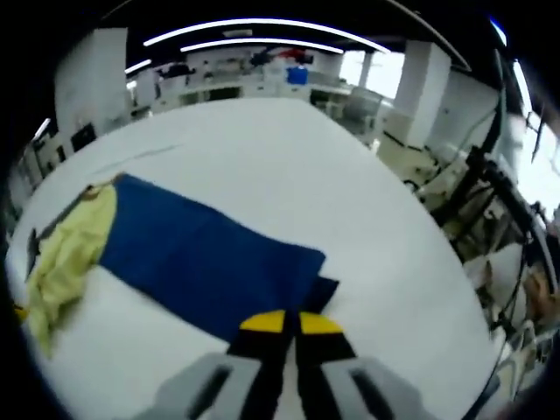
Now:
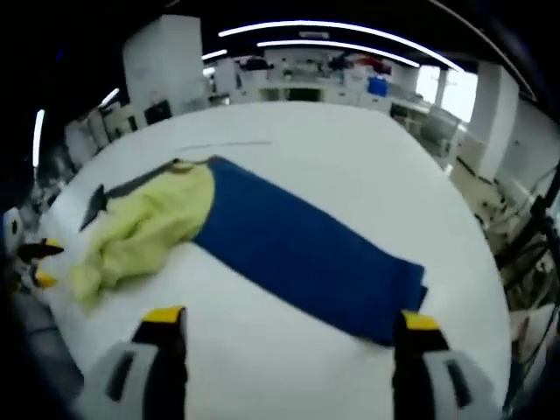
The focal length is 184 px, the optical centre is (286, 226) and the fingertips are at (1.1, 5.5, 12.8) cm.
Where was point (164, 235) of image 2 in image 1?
[72, 262]
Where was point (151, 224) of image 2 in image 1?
[62, 254]
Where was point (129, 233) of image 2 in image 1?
[51, 266]
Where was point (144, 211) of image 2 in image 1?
[59, 243]
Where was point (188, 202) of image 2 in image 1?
[92, 226]
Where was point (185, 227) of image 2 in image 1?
[89, 251]
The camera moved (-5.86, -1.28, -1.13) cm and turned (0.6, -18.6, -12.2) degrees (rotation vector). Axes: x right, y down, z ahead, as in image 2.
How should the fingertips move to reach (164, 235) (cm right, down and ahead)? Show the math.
Match in image 1: (72, 262)
Lens distortion: too large to triangulate
Estimated depth ~ 19.2 cm
Right of the camera ~ -15.3 cm
Down from the camera ~ 1.2 cm
From the fingertips = (right, down, depth) - fingertips = (-15.3, 1.2, 19.2) - (1.1, 5.5, 12.8) = (-16.4, -4.3, 6.4) cm
Between the fingers? no
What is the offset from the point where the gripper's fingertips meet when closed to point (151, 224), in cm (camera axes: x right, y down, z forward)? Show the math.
Match in image 1: (62, 254)
Lens distortion: too large to triangulate
Estimated depth ~ 20.1 cm
Right of the camera ~ -18.3 cm
Down from the camera ~ -0.3 cm
From the fingertips = (right, down, depth) - fingertips = (-18.3, -0.3, 20.1) - (1.1, 5.5, 12.8) = (-19.4, -5.8, 7.3) cm
Between the fingers? no
